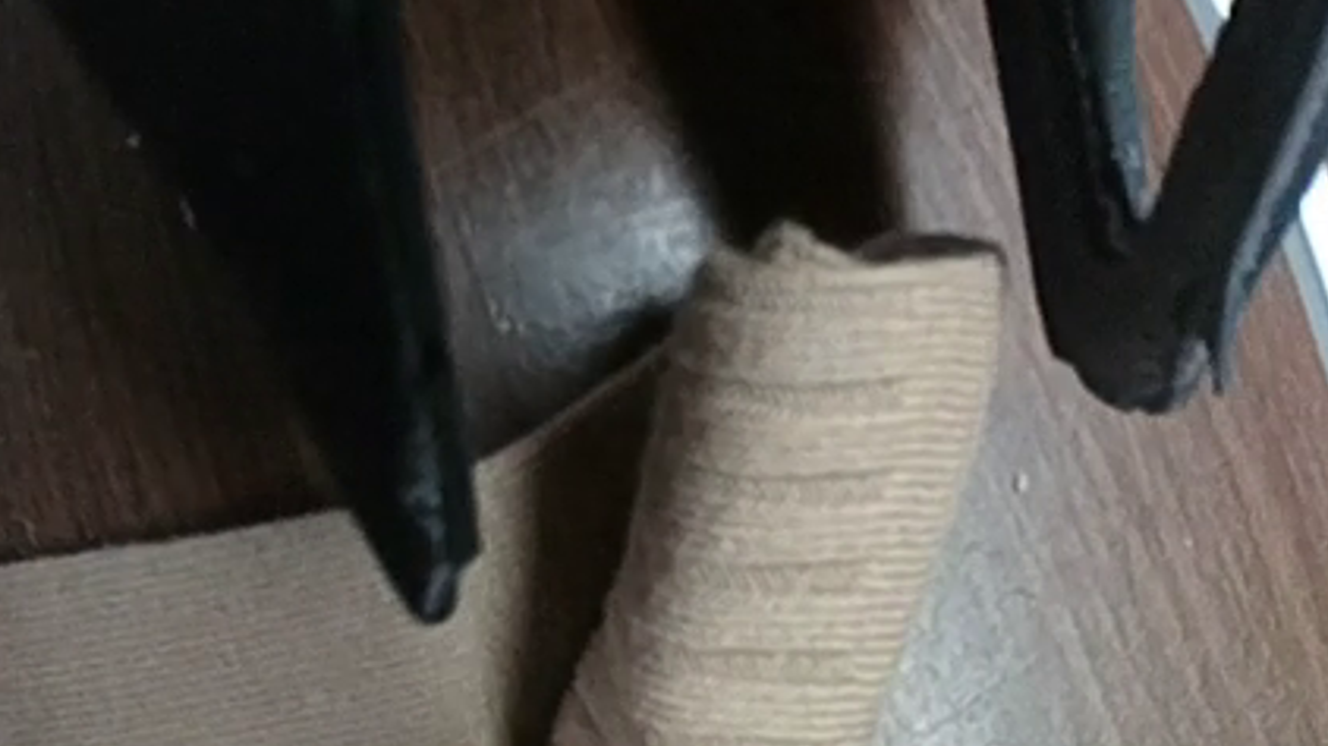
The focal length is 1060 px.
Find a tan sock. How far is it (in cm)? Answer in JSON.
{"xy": [826, 379], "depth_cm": 7.9}
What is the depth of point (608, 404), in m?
0.10
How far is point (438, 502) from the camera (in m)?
0.07
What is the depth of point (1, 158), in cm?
9.2
